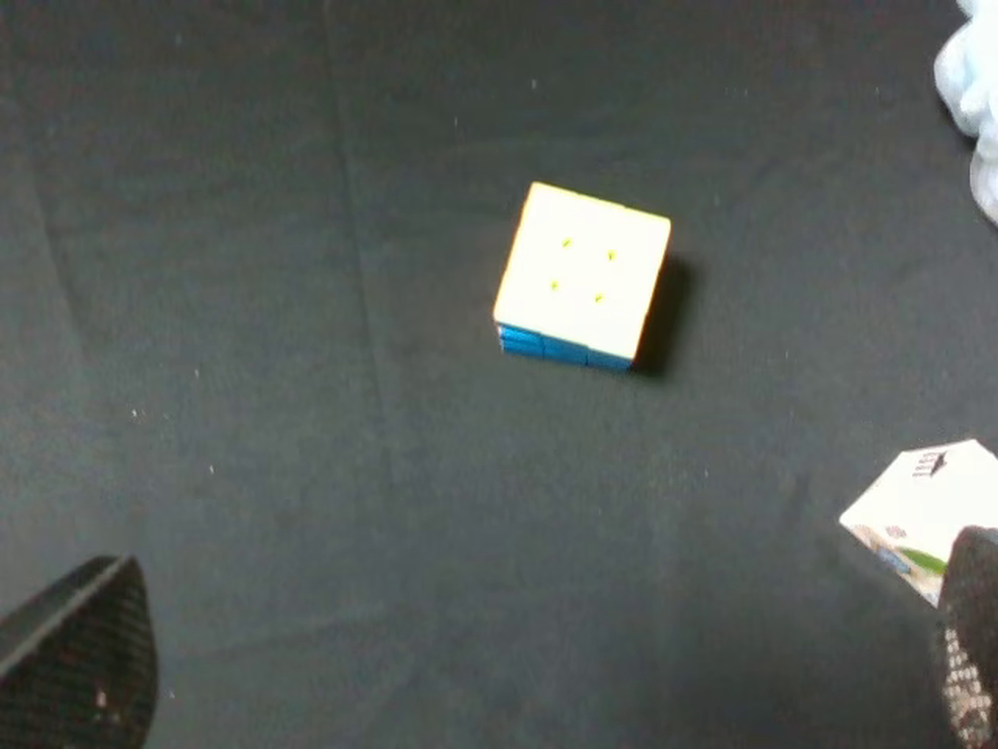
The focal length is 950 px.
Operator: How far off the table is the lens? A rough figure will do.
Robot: 0.41 m.
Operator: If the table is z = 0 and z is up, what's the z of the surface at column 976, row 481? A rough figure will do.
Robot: 0.06 m.
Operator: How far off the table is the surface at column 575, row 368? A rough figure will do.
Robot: 0.00 m.
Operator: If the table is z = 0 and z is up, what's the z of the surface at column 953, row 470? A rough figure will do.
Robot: 0.06 m.
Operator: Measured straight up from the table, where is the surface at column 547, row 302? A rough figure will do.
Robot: 0.05 m.
